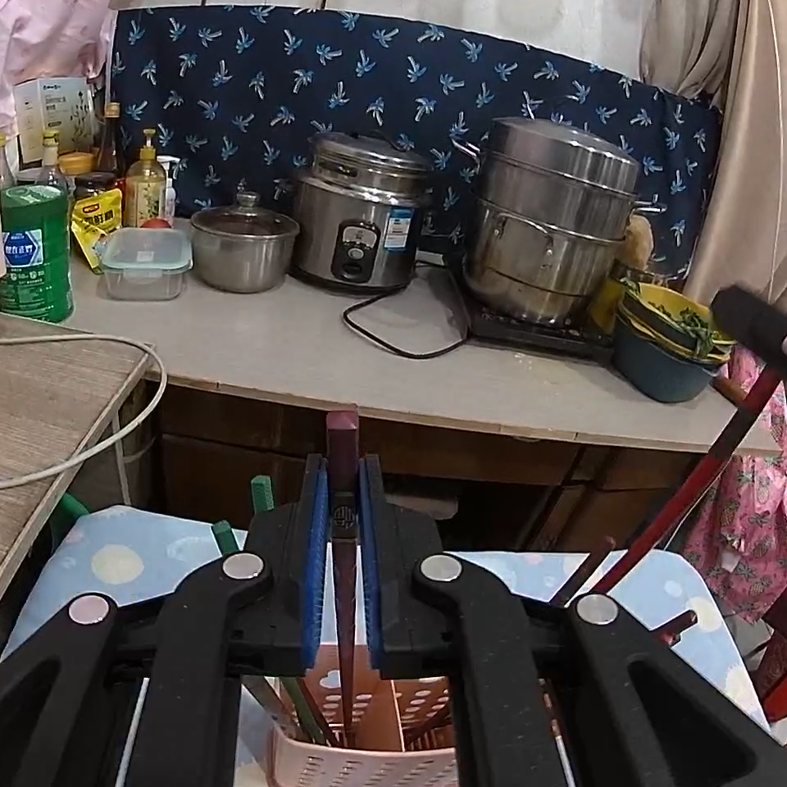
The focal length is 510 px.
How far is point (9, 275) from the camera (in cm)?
56.8
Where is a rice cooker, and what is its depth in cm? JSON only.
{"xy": [361, 198], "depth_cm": 81.1}
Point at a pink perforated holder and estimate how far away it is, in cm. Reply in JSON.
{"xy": [375, 757], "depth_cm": 17.0}
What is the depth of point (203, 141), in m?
1.07
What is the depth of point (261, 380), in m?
0.62
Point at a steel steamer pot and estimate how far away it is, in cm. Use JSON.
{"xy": [557, 191], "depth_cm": 69.9}
